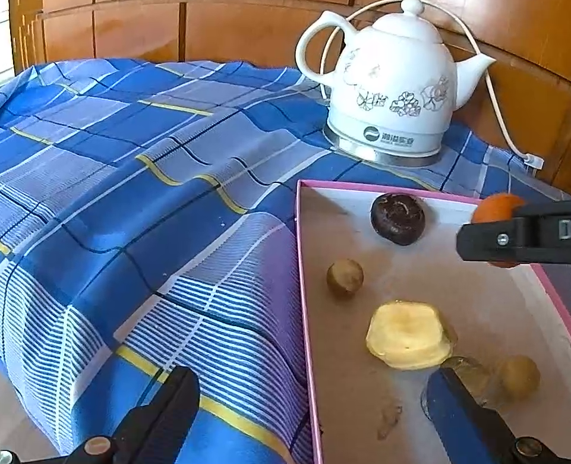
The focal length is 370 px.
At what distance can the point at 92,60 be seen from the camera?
0.67m

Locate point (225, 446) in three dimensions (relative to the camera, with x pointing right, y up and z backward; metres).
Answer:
(-0.029, -0.096, -0.144)

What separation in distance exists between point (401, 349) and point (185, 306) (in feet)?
0.43

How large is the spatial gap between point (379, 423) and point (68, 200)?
0.32 m

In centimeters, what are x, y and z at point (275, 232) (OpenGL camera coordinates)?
(-0.7, 0.0, -26.8)

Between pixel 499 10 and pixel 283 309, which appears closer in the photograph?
pixel 283 309

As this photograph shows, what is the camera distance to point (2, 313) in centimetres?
21.3

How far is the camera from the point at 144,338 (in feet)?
0.65

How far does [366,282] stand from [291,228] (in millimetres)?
70

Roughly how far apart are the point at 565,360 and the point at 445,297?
104mm

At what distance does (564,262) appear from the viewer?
0.08m

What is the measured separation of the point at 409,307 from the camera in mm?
183

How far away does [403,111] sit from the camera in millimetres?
363

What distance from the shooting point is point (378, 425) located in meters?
0.17

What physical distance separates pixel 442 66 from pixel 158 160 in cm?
31.6

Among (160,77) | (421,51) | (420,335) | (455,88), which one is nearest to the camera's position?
(420,335)

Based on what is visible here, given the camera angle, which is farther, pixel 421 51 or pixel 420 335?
pixel 421 51

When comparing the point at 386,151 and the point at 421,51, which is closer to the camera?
the point at 421,51

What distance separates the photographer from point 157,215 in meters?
0.26

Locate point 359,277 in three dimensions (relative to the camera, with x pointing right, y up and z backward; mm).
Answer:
(46, -28, -225)

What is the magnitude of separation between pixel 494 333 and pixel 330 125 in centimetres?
31.5

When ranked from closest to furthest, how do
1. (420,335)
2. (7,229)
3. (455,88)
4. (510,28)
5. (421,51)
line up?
(420,335) → (7,229) → (421,51) → (455,88) → (510,28)

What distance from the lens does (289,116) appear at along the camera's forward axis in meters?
0.47
